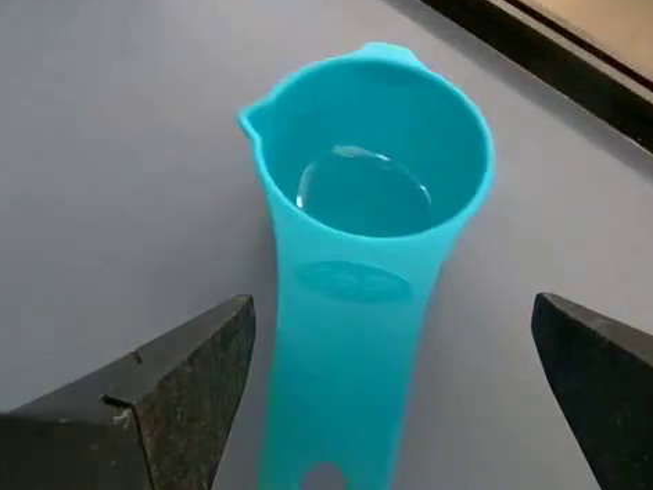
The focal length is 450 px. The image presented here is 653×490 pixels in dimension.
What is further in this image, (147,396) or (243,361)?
(243,361)

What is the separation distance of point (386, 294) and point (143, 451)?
2.53 inches

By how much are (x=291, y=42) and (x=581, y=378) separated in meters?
0.192

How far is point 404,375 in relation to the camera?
0.348 feet

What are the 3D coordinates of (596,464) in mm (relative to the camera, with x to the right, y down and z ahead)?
(51, 41, 80)

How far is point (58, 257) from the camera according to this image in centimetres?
15.8

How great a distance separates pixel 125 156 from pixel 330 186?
82 mm

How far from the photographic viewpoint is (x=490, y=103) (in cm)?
20.1

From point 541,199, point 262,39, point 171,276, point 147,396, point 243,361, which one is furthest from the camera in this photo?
point 262,39

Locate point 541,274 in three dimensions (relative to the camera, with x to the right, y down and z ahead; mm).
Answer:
(79, 11, 160)

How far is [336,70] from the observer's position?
0.146 m

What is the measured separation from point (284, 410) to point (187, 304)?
0.201 feet

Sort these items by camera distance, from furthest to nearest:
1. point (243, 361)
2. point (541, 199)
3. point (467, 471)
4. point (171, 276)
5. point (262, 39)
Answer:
1. point (262, 39)
2. point (541, 199)
3. point (171, 276)
4. point (467, 471)
5. point (243, 361)

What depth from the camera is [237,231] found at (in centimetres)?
16.5

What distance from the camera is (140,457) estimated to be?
6.3 cm

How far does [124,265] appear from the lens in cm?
15.7

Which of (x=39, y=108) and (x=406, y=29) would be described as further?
(x=406, y=29)

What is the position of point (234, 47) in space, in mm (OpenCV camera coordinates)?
(-42, -91, 212)

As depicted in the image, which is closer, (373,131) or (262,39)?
(373,131)

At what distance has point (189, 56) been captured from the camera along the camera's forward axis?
8.20 inches

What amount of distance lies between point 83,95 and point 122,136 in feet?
0.098

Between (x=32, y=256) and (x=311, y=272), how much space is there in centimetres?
10.5

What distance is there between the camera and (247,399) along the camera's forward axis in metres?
0.137
